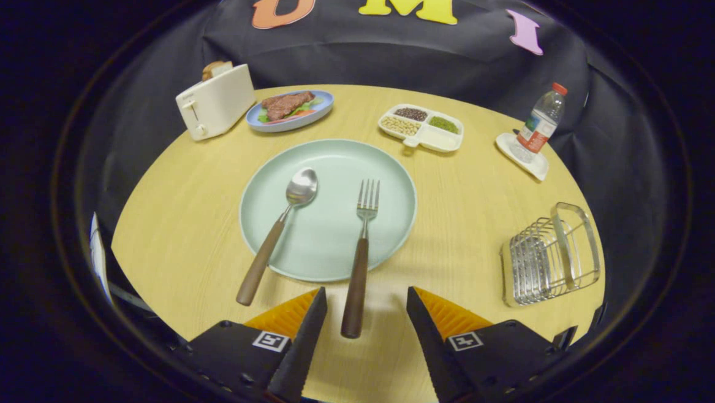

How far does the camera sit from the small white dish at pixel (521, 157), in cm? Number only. 30.9
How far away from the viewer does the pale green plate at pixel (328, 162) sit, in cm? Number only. 28.8
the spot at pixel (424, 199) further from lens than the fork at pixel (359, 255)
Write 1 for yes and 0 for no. 1
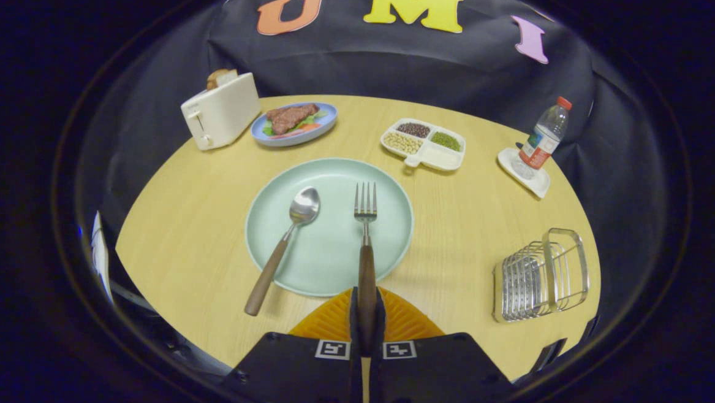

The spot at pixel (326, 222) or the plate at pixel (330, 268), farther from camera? spot at pixel (326, 222)
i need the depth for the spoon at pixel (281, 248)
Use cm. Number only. 20.3
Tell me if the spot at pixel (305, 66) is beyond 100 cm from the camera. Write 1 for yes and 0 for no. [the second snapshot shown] 0
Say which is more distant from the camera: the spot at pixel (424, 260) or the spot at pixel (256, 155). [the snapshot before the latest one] spot at pixel (256, 155)
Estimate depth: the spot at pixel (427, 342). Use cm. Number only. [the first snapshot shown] 7.8
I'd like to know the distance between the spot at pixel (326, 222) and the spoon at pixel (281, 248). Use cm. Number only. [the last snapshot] 7.5
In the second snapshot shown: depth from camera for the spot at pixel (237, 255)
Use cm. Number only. 22.7
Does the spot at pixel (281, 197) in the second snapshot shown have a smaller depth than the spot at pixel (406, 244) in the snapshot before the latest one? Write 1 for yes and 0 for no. 0
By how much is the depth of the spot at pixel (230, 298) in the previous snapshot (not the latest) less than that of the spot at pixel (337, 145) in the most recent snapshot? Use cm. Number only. 21.4
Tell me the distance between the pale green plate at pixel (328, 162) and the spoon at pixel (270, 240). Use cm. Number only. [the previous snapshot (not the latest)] 16.1
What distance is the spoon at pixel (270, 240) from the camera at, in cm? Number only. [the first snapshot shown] 17.8
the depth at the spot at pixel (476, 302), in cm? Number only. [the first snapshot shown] 16.3
